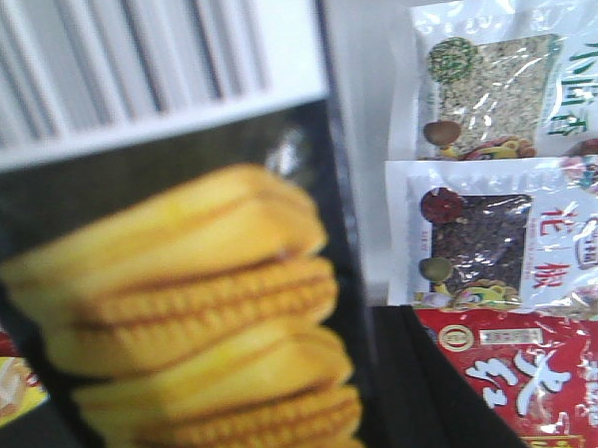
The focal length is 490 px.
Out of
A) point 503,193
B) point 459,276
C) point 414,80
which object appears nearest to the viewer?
point 414,80

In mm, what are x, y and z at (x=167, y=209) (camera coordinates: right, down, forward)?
(-14, -2, 51)

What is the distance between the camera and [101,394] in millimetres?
57

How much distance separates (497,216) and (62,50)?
33.3cm

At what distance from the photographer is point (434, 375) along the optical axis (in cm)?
7.8

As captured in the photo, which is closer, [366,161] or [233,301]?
[233,301]

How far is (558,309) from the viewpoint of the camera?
0.382 m

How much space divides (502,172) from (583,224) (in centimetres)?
7.1

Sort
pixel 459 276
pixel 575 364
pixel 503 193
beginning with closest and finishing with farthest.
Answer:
pixel 503 193
pixel 459 276
pixel 575 364

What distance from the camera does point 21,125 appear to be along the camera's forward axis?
0.049m

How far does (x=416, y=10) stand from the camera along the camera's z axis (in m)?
0.264

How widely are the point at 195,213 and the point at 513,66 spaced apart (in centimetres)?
27.9

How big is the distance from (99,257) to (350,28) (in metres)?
0.332

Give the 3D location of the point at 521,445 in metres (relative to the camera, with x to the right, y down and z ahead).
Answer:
(0.029, 0.029, 0.066)

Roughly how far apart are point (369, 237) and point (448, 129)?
135 mm

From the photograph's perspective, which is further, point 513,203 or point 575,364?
point 575,364

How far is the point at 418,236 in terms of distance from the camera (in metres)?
0.356

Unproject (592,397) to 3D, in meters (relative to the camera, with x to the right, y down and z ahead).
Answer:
(0.236, 0.140, 0.407)

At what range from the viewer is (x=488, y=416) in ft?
0.233

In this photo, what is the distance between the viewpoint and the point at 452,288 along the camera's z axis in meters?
0.374

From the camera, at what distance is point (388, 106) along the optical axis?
36.6 centimetres

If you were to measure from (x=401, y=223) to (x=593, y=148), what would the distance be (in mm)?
130

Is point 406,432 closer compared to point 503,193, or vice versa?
point 406,432
